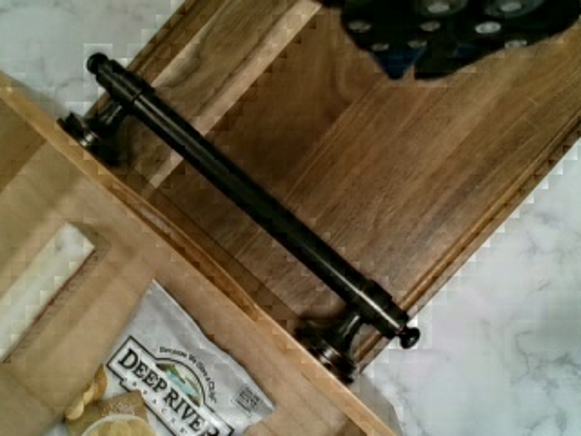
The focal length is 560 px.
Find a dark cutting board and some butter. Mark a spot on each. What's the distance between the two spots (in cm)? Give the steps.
Dark cutting board: at (418, 171), depth ~ 43.7 cm
Butter: at (31, 291), depth ~ 42.0 cm
Difference in the image plane ~ 30.7 cm
Depth difference = 43.7 - 42.0 = 1.7 cm
Straight-line distance = sqrt(difference in the image plane**2 + depth difference**2) = sqrt(30.7**2 + 1.7**2) = 30.7 cm
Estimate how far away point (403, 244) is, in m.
0.434
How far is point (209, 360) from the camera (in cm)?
41.0
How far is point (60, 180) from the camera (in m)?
0.459
